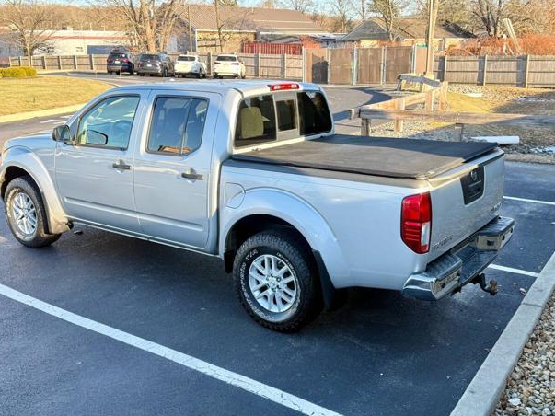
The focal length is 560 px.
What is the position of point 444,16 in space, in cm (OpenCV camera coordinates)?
(1858, -2140, 6272)

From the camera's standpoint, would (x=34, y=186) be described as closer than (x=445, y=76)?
Yes

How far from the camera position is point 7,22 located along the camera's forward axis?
59.6 metres

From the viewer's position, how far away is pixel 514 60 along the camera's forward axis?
33.0m

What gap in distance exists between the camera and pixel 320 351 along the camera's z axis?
13.8 feet

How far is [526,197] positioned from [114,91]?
20.2 ft

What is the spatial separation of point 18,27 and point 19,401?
2518 inches

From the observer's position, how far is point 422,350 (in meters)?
4.22

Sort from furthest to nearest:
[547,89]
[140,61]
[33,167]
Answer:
[140,61] → [547,89] → [33,167]

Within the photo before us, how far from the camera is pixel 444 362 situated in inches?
159

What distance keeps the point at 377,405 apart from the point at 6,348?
2775mm

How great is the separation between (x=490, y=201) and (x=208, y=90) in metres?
2.54

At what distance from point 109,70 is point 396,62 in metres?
21.6

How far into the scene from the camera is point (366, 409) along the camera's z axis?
348 cm

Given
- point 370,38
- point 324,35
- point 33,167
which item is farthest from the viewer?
point 324,35

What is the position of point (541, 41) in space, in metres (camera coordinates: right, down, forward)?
(17.52, -11.02, 37.33)

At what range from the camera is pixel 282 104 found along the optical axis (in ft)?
17.3

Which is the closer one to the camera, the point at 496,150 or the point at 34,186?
the point at 496,150

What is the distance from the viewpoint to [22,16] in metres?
58.8

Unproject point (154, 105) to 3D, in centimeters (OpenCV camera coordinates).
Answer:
(-113, -94, 516)

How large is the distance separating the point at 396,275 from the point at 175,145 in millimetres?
2273

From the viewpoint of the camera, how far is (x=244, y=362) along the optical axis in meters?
4.04
